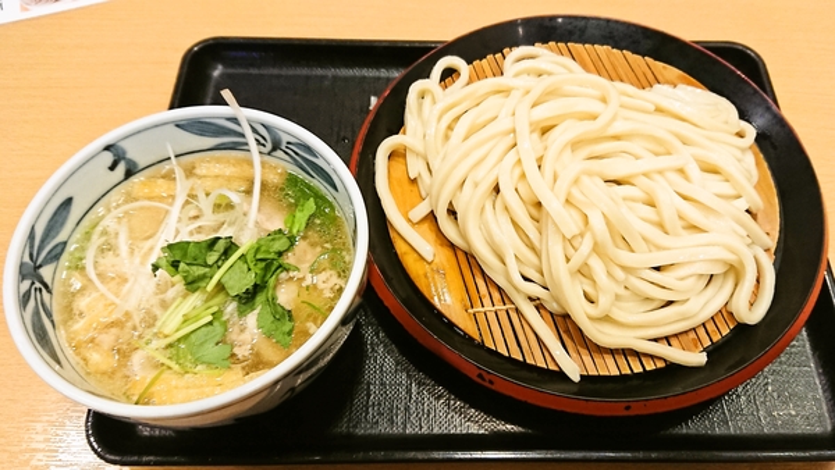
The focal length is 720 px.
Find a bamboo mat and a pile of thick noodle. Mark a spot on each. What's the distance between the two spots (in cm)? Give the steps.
Bamboo mat: pixel (494, 305), depth ≈ 38.0 cm
Pile of thick noodle: pixel (589, 198), depth ≈ 38.6 cm
Gap across the image ≈ 7.7 cm
Depth gap = 38.6 - 38.0 = 0.6 cm
Distance = sqrt(gap across the image^2 + depth gap^2) = sqrt(7.7^2 + 0.6^2) = 7.7 cm
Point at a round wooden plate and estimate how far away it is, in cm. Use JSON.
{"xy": [607, 371], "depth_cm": 35.4}
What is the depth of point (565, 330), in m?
0.37
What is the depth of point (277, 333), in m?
0.31
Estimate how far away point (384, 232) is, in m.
0.39
